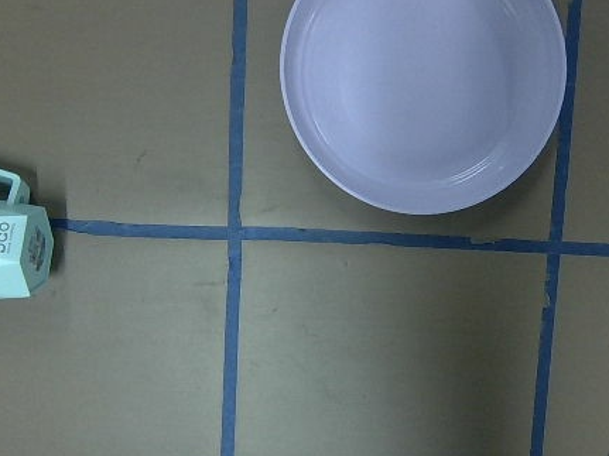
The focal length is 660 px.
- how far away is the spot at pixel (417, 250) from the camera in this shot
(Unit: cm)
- 49 cm.
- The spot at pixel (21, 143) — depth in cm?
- 50 cm.
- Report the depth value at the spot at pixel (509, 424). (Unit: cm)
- 51 cm.
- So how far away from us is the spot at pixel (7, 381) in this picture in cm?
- 52 cm.
